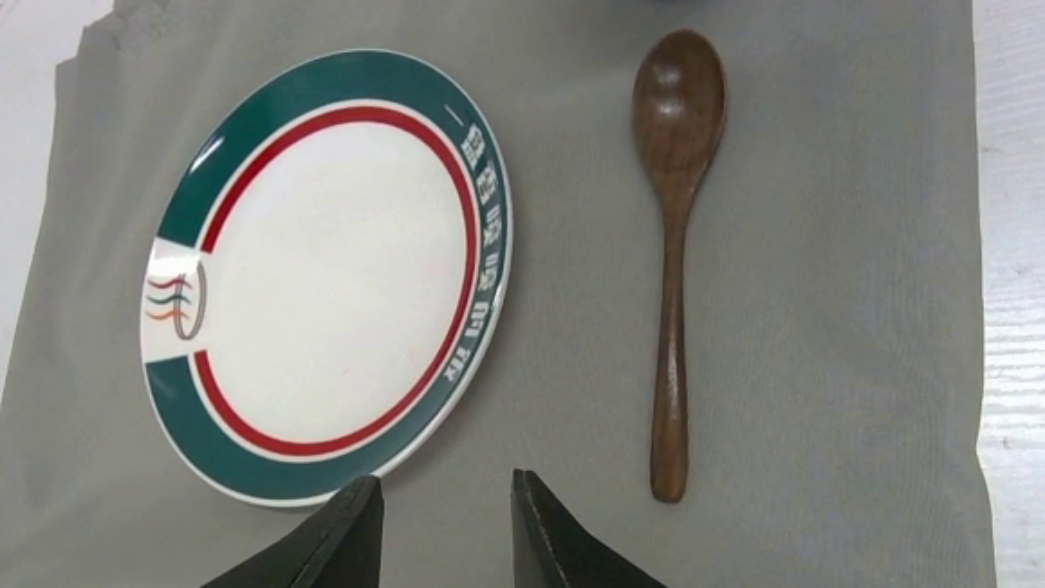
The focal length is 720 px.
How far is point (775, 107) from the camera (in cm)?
24.0
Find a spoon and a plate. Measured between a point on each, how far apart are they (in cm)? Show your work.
Spoon: pixel (670, 266), depth ≈ 24.3 cm
Plate: pixel (332, 284), depth ≈ 31.7 cm
Gap across the image ≈ 12.9 cm
Depth gap = 31.7 - 24.3 = 7.4 cm
Straight-line distance = sqrt(gap across the image^2 + depth gap^2) = sqrt(12.9^2 + 7.4^2) = 14.9 cm
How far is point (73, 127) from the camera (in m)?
0.446
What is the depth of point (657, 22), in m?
0.266
